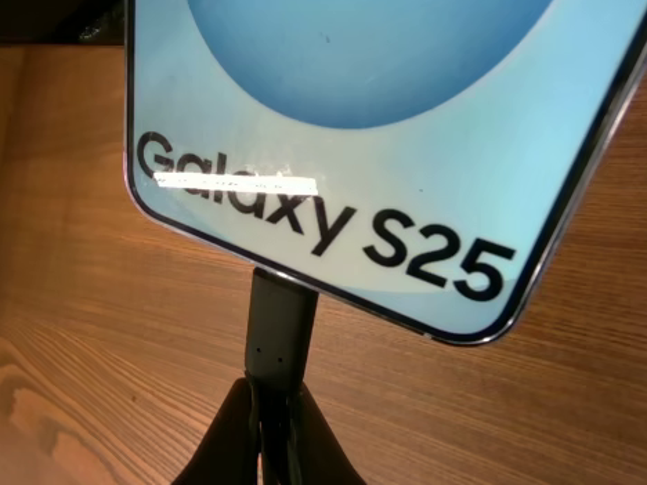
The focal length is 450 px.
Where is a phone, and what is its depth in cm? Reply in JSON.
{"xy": [369, 125], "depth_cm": 6.1}
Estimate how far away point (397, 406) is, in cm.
29.8
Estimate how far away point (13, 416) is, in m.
0.621
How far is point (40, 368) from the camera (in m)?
0.592
